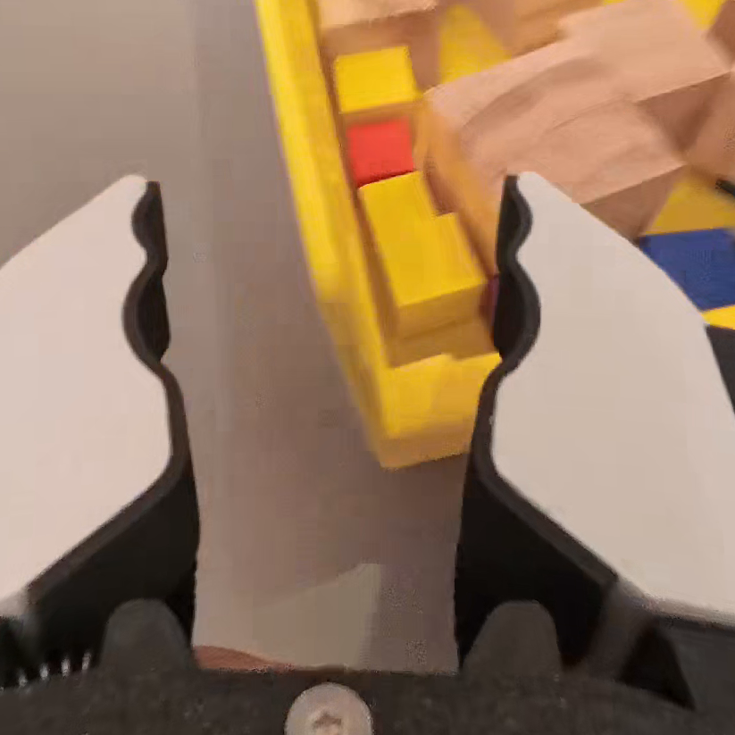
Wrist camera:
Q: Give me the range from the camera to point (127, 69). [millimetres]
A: Roughly 271 mm from the viewpoint.
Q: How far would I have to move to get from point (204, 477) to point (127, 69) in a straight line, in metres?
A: I'd say 0.169 m.
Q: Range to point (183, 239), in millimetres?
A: 243 mm.
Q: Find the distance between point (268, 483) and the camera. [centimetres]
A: That's 21.5 cm.
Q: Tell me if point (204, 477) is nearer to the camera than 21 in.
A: Yes
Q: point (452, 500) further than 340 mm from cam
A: No
